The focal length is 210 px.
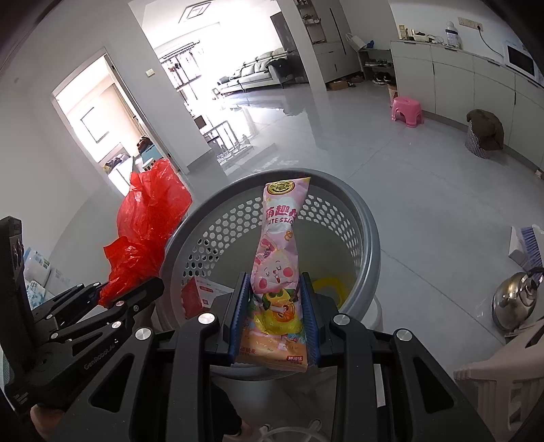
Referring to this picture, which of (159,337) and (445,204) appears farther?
(445,204)

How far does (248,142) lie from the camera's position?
225.9cm

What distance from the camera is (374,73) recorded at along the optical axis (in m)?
2.50

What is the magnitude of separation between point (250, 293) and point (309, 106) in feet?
9.75

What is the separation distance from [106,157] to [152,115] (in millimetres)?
3934

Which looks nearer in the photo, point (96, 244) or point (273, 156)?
point (96, 244)

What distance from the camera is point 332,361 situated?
0.06 m

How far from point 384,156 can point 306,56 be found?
2485mm

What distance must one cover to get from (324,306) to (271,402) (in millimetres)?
863

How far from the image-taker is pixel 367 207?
0.19 m

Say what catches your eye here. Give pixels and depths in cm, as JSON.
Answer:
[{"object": "grey perforated basket", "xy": [369, 245], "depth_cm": 16.6}, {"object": "pink snack wrapper", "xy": [279, 258], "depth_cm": 11.1}]

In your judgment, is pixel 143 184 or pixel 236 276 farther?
pixel 236 276

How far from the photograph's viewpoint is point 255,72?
4069 mm

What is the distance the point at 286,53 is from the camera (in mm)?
3098

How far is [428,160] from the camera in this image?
1.14 meters

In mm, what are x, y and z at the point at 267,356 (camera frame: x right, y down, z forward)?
(-3, 62, 91)

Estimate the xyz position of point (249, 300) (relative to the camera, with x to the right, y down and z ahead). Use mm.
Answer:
(-13, 38, 111)

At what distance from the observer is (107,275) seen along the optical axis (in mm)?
257
